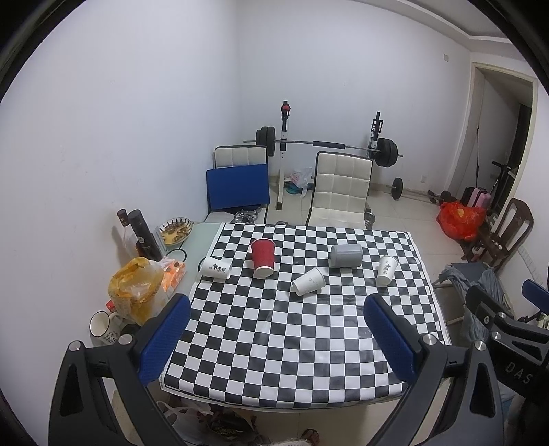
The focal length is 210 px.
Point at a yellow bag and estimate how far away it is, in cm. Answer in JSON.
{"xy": [136, 290], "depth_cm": 40.9}
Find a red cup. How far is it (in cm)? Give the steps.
Position in the image: (263, 257)
Edges: (262, 238), (262, 278)
Size in the image = 278 - 238 = 40 px
Physical size ≈ 13.6 cm
Depth = focal length · physical size / size in the image = 210 · 13.6 / 40 = 71.4 cm
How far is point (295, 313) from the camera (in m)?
0.60
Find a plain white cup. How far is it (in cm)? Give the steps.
Position in the image: (308, 281)
Edges: (294, 292), (322, 275)
Size in the image = √((322 - 294)² + (292 - 275)²) = 33 px
Physical size ≈ 10.1 cm
Depth = focal length · physical size / size in the image = 210 · 10.1 / 33 = 64.3 cm
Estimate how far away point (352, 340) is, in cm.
52.5
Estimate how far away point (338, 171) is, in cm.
136.7
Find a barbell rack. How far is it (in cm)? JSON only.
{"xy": [283, 143], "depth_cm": 206.4}
